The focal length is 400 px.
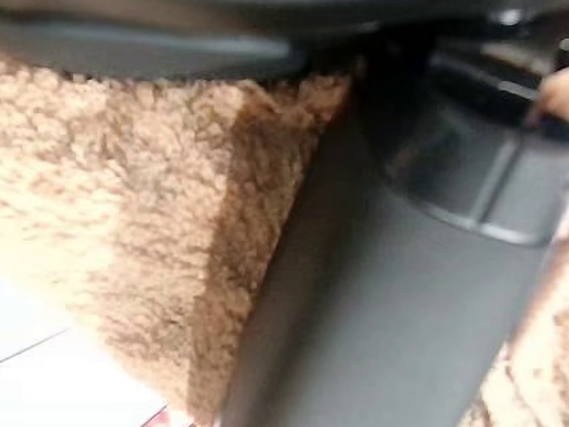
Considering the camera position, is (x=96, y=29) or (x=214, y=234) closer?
(x=96, y=29)

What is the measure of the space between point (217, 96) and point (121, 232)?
0.035 meters

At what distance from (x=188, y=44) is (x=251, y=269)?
0.041 m

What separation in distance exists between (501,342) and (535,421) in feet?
0.087

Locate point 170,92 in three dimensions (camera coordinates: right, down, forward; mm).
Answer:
(-20, -21, 70)

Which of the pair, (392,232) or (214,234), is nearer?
(392,232)

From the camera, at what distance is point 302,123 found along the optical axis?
2.73 inches

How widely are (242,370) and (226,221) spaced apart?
27mm

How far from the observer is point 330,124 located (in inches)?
2.46

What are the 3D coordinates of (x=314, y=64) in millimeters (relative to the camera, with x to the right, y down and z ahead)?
(5, -24, 65)

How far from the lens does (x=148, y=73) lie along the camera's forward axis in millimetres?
66

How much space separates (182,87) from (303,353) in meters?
0.049

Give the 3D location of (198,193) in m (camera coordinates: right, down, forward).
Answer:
(-0.016, -0.004, 0.076)

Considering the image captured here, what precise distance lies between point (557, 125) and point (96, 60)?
0.220 feet

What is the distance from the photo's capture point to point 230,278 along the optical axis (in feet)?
0.262

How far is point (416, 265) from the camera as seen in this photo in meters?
0.055

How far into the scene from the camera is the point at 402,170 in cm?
5.3

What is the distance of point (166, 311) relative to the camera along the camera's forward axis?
0.288ft

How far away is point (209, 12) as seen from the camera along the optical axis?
5.3 cm

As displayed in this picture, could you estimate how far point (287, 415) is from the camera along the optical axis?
0.214ft

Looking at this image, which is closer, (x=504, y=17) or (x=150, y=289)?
(x=504, y=17)
